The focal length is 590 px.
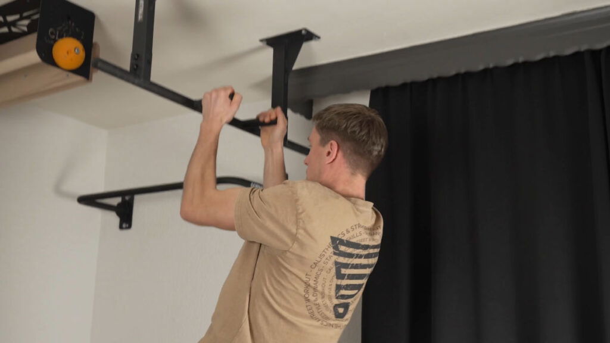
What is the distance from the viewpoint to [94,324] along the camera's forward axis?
2.85m

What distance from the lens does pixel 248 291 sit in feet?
5.08

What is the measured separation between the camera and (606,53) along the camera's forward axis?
6.06ft

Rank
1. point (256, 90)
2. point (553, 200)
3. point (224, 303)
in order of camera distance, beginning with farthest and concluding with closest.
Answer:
point (256, 90) → point (553, 200) → point (224, 303)

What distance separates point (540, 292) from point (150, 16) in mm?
1421

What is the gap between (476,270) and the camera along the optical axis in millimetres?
1931

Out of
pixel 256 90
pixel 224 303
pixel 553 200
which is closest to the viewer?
pixel 224 303

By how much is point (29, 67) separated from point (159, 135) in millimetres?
1008

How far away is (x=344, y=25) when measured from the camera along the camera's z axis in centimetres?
188

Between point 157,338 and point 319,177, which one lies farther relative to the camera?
point 157,338

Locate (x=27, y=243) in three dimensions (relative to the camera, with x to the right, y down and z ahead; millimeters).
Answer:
(-1228, 320, 2615)

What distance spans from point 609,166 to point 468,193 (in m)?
0.44

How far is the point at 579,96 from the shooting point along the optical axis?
189cm

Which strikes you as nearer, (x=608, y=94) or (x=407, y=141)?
(x=608, y=94)

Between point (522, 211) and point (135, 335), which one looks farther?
point (135, 335)

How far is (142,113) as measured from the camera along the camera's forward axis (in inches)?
111

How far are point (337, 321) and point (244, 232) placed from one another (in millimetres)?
390

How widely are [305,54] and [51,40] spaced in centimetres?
84

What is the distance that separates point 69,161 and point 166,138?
0.48 meters

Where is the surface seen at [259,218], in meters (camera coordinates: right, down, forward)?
(-0.11, 0.12, 1.46)

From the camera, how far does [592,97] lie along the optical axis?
1842mm

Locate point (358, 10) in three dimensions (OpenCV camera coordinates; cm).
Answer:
(16, -49, 178)

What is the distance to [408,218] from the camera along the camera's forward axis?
6.76 feet
